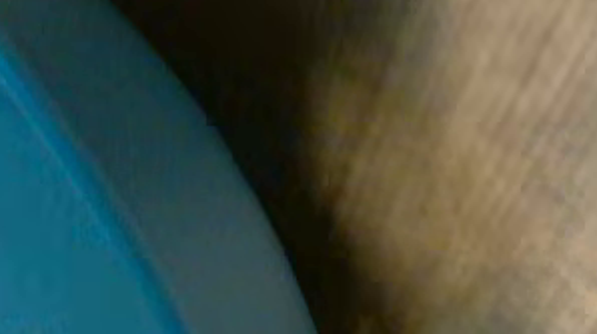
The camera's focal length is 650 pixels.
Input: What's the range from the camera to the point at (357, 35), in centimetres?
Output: The distance between the lens and the point at (357, 35) is 9 cm.
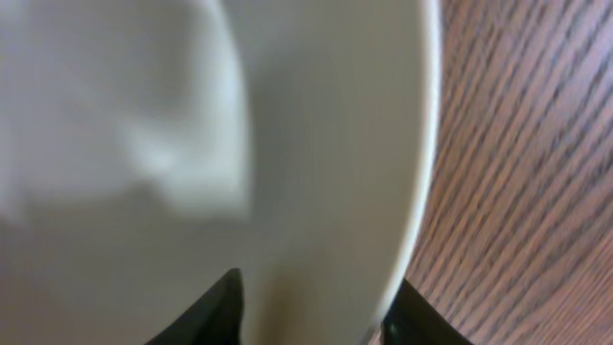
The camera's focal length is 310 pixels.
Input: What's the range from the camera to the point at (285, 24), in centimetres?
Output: The distance between the lens and the point at (285, 24) is 8 cm.
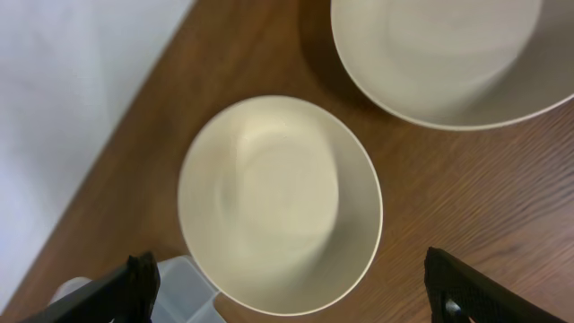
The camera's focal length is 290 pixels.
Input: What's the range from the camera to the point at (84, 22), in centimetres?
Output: The distance between the lens and the point at (84, 22) is 28 cm.
